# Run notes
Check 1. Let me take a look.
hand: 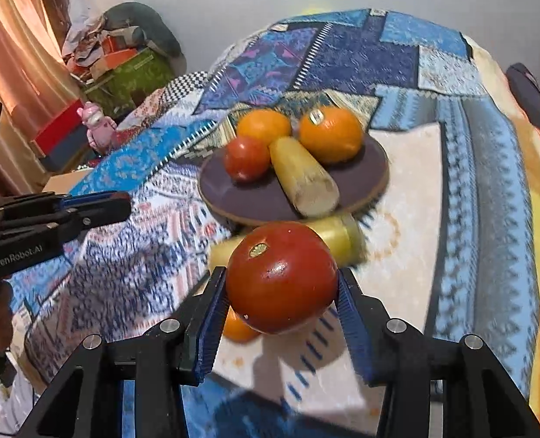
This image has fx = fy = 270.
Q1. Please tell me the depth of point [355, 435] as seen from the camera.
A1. roughly 107 millimeters

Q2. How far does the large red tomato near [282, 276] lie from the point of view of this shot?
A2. roughly 95 millimeters

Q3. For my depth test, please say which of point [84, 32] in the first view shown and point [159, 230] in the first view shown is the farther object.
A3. point [84, 32] in the first view shown

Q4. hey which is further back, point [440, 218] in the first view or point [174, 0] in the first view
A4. point [174, 0] in the first view

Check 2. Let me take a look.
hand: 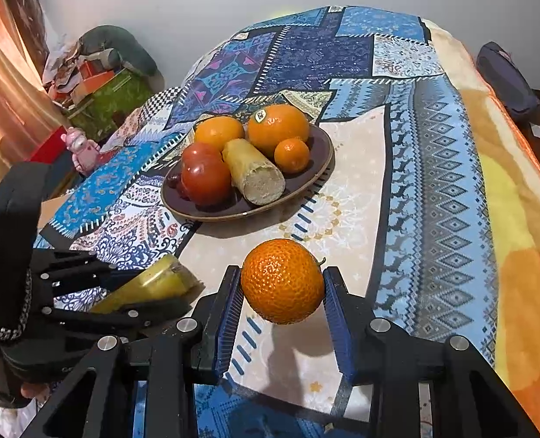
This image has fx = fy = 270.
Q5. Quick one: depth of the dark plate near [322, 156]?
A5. roughly 256 millimeters

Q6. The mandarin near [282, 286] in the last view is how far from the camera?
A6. roughly 102 millimeters

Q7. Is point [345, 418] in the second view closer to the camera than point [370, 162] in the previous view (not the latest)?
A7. yes

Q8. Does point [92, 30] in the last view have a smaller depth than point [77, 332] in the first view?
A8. no

